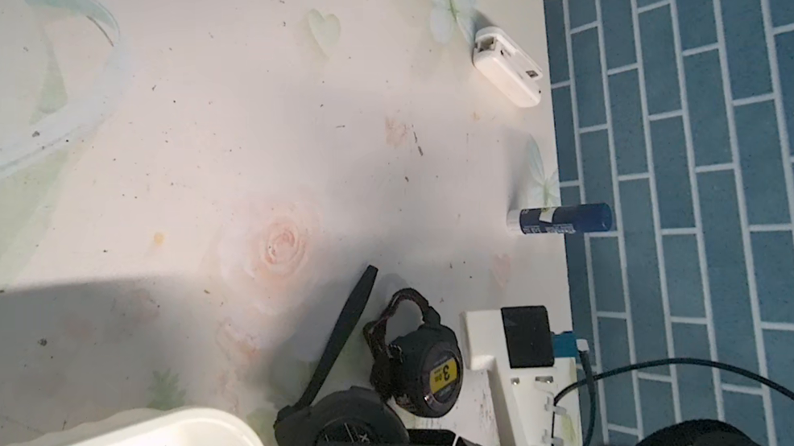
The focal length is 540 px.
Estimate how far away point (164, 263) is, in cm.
30.3
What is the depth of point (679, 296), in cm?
60.5
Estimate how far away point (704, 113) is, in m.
0.594
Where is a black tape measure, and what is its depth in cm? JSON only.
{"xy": [417, 364], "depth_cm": 38.9}
